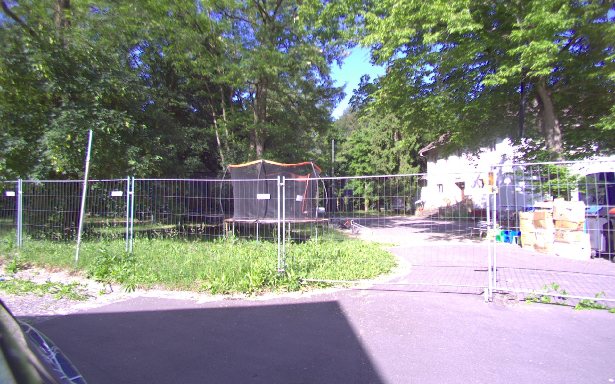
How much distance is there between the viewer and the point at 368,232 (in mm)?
17746

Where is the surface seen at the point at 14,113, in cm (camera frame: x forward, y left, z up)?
(917, 828, 216)

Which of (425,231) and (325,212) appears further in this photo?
(425,231)

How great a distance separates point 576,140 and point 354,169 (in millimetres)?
38966

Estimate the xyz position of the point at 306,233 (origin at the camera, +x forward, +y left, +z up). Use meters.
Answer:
(14.77, -0.16, -1.93)

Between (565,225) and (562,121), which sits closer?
(565,225)

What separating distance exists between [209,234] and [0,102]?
25.5 feet

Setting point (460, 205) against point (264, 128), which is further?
point (460, 205)

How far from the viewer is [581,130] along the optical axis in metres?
11.6

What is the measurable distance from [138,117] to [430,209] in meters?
29.9

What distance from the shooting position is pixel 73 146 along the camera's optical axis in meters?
7.93

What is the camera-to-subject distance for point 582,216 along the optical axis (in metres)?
8.69

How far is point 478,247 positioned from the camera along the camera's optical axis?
34.7 feet

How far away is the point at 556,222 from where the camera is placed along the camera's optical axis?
368 inches

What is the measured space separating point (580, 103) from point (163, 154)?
1454 cm

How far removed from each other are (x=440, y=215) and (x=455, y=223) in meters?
5.06

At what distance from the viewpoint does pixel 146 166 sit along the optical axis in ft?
28.3

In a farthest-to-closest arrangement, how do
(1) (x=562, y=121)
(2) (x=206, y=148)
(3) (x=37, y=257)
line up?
(2) (x=206, y=148), (1) (x=562, y=121), (3) (x=37, y=257)

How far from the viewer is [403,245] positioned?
11402 mm

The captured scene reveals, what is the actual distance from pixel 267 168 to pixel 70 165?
14.0m

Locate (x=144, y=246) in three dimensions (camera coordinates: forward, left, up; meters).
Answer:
(8.42, 4.18, -1.42)

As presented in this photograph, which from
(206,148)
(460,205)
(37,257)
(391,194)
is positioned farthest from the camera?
(391,194)

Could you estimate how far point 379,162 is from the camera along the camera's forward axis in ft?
126
